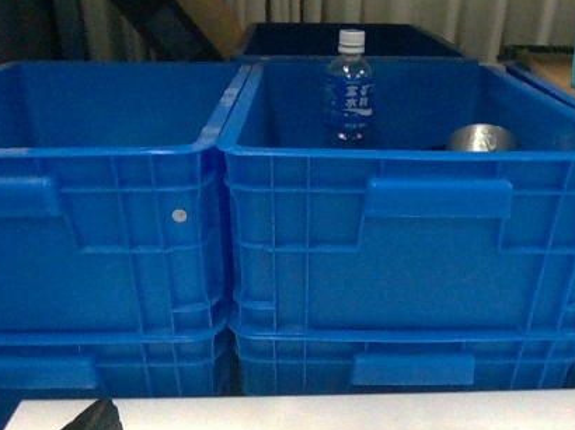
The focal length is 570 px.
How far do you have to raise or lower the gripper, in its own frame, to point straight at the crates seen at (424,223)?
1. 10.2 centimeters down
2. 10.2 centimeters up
1. 10.2 centimeters down
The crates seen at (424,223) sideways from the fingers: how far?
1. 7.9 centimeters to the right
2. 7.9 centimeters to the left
1. 7.9 centimeters to the right
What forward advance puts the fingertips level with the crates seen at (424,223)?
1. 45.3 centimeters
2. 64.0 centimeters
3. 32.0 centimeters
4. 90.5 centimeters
3. 32.0 centimeters
